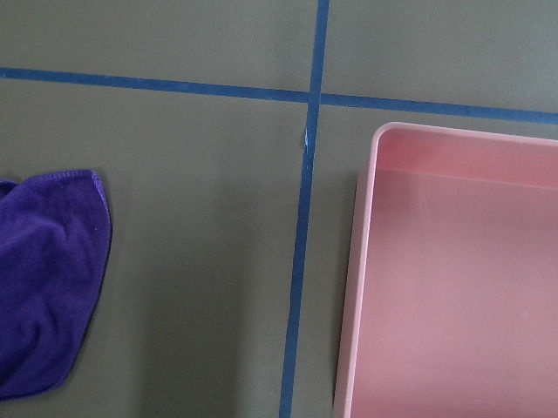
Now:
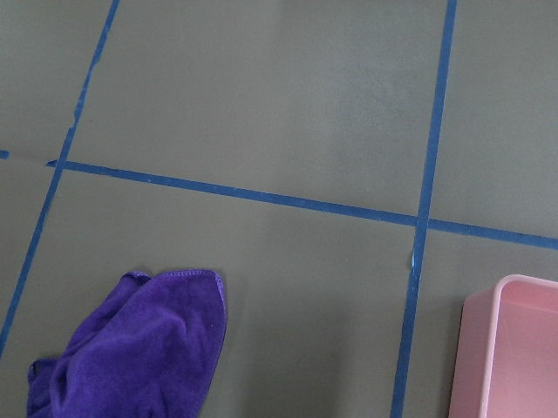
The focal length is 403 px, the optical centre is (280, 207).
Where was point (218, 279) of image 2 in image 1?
[95, 177]
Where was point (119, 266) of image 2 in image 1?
out of view
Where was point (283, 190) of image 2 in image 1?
[163, 74]
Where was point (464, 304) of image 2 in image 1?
[358, 177]
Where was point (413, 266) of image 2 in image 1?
[307, 144]
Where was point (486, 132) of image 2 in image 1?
out of view
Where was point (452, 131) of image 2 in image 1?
out of view
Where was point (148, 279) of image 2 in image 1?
[15, 185]
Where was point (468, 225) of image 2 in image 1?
[361, 97]
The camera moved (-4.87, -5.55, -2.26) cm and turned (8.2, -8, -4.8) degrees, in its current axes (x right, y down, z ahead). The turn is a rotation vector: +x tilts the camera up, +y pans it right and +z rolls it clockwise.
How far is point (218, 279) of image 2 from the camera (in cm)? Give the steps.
Match in image 1: (95, 177)
Lens distortion: small
With the camera's turn undone = (95, 177) rotated by (-8.2, 8, 4.8) degrees = (160, 223)
Disparity in x = 160 - 218 = -58 px
Pixels from centre = 160 - 280 = -120 px
Depth = (focal length * move right - pixels from centre * move ahead) / disparity = (403 * (-4.87) - (-120) * (-2.26)) / (-58) = (-1962.61 - 271.2) / (-58) = -2233.81 / (-58) = 38.5 cm
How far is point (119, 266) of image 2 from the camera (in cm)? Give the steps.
Match in image 1: out of view, so can't triangulate
Depth ~ 42.1 cm
